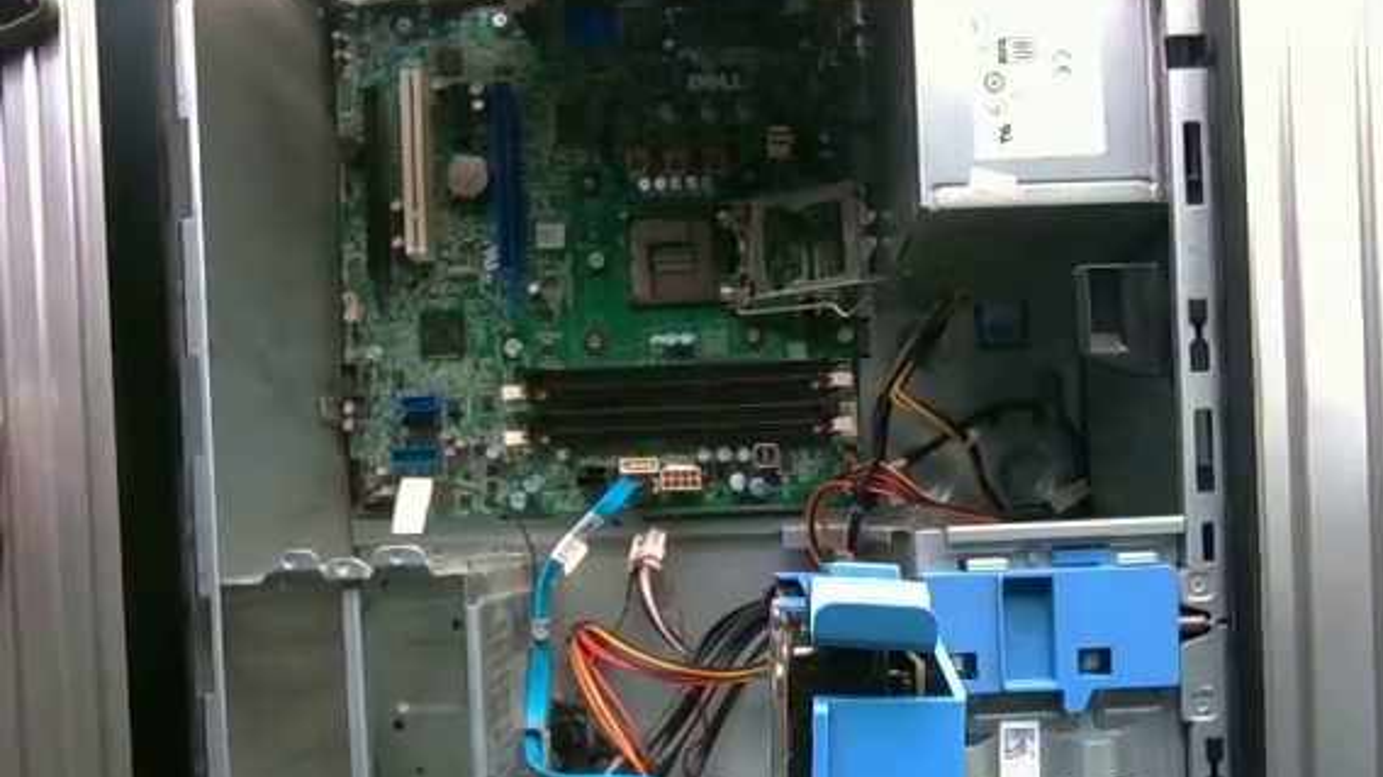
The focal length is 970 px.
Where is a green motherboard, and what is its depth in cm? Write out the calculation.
Position in the image: (609, 222)
Endpoints: (344, 263), (870, 255)
Size in pixels = sqrt((870 - 344)^2 + (263 - 255)^2) = 526 px
True size: about 24.7 cm
Depth = focal length * true size / size in pixels = 970 * 24.7 / 526 = 45.5 cm
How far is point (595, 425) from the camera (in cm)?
44.9
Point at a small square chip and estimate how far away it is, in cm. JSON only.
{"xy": [441, 330], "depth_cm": 45.1}
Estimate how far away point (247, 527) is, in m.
0.368
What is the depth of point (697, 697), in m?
0.410
